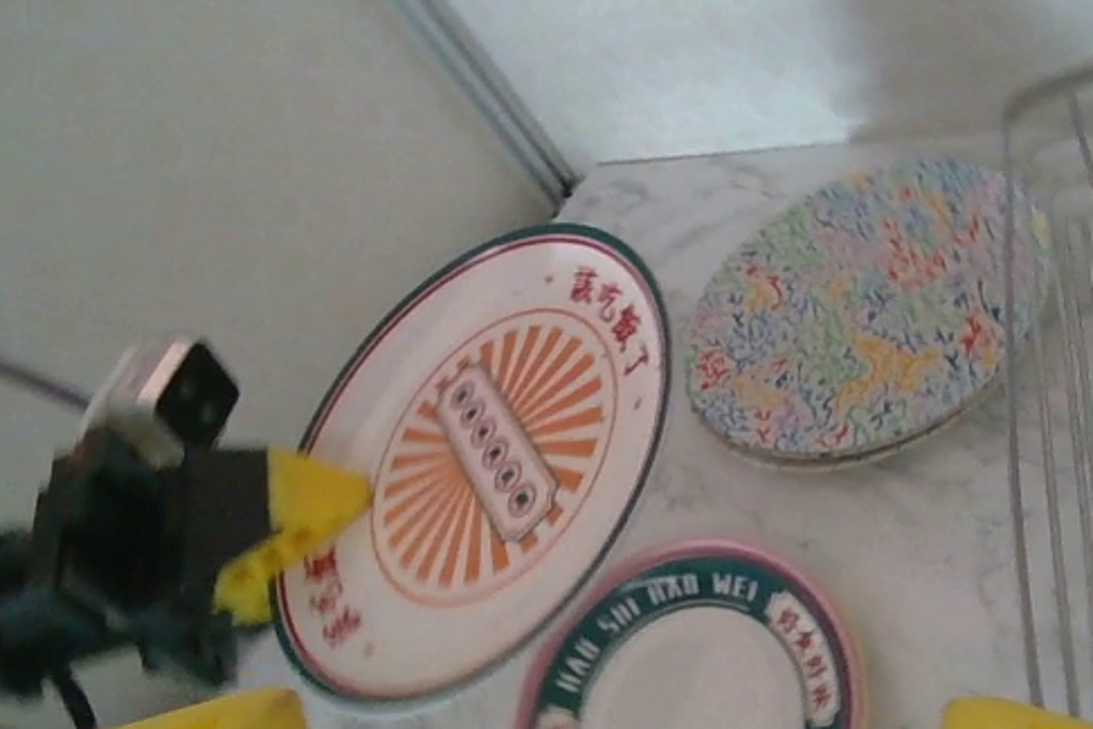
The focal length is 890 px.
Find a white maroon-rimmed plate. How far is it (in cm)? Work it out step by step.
Location: (500, 406)
Edges: (321, 690), (619, 243)
Span in the image = sqrt((619 - 321)**2 + (690 - 243)**2) = 537 px
Real span ~ 17.4 cm
Depth = focal length * real span / span in the image = 890 * 17.4 / 537 = 28.8 cm
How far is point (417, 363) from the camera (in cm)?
35.5
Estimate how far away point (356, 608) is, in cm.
30.2
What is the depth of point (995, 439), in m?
0.497
